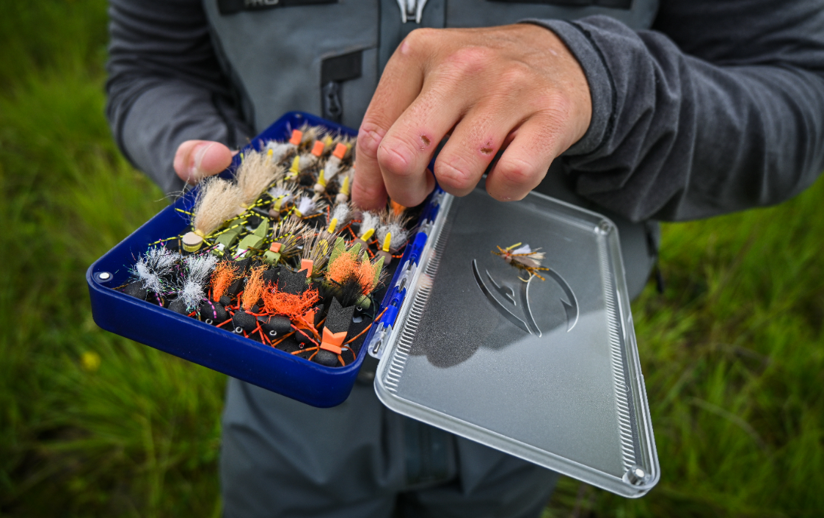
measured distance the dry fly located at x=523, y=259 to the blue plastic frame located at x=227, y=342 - 113 millimetres
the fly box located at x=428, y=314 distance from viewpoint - 193 millimetres
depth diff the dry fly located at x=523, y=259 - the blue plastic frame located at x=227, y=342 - 54 millimetres
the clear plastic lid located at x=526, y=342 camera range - 189 millimetres
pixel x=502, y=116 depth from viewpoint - 168 millimetres
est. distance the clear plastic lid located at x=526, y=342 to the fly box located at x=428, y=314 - 35 millimetres
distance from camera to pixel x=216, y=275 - 178 millimetres
